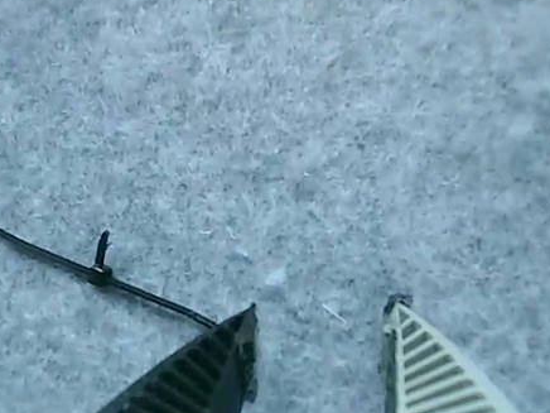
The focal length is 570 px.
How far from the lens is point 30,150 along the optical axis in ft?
0.52

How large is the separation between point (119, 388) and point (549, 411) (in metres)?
0.10

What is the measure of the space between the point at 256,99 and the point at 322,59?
1.8 cm

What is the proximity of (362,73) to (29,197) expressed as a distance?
0.10m

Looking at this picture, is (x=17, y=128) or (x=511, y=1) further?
(x=17, y=128)

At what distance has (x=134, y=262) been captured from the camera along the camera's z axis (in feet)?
0.48

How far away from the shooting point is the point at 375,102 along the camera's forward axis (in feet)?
0.45

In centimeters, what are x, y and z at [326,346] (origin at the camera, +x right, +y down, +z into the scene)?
(1.2, 3.2, 13.0)

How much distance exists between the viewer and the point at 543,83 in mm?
127

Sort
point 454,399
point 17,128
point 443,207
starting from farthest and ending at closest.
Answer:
1. point 17,128
2. point 443,207
3. point 454,399

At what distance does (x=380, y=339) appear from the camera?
127 mm

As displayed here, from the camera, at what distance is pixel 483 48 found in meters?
0.13

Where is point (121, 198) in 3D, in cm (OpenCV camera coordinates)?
(-4.0, -0.2, 15.0)

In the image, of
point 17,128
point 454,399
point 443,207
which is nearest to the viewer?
point 454,399

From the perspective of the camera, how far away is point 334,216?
134mm

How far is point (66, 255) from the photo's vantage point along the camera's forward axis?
0.15m

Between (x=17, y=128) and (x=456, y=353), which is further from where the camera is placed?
(x=17, y=128)

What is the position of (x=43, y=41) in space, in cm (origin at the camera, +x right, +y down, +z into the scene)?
(-6.5, -4.6, 16.3)

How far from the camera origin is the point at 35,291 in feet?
0.50

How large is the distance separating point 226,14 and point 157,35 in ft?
0.07

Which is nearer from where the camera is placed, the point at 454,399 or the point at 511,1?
the point at 454,399

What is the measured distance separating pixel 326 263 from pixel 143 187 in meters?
0.05

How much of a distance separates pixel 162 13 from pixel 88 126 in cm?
3.6
